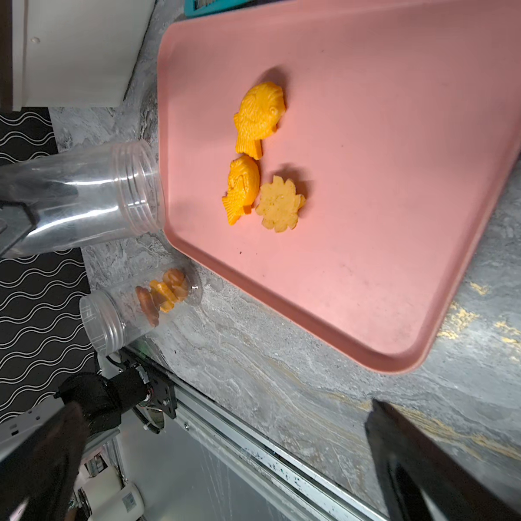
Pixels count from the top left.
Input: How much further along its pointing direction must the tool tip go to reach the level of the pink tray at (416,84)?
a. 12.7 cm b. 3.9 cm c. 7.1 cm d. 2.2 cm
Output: a.
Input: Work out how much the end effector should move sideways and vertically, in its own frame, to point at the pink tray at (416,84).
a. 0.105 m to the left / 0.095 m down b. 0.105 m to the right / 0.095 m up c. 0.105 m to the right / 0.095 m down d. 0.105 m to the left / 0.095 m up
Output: b.
